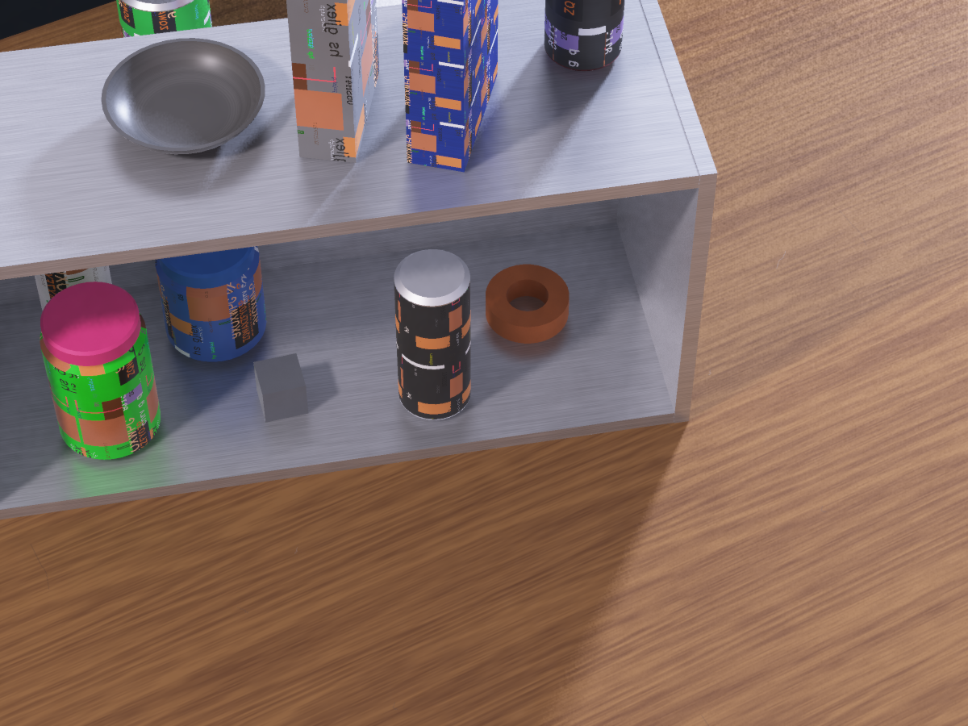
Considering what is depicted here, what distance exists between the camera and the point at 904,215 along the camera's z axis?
1804mm

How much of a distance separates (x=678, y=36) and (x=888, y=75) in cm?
18.1

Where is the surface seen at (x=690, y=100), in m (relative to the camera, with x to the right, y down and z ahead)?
(0.138, -0.176, 1.514)

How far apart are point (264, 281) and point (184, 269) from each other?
0.13 metres

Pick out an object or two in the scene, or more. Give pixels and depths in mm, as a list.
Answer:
- bowl (183, 95): 1511 mm
- block (281, 387): 1633 mm

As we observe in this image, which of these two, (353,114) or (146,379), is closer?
(353,114)

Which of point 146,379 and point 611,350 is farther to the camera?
point 611,350

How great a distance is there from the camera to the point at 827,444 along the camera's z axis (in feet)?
5.43

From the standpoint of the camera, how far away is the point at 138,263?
1.72 m

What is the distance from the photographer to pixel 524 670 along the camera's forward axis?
1.53 metres

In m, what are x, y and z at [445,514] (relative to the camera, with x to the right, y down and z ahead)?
(-0.027, 0.108, 1.615)

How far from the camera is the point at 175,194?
4.783 feet

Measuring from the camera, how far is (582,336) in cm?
170.6

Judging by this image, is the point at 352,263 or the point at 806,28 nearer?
the point at 352,263

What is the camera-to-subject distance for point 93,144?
4.877 ft

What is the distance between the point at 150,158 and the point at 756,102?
609 millimetres

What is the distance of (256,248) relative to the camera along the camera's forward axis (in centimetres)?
165.7

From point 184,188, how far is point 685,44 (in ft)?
2.02
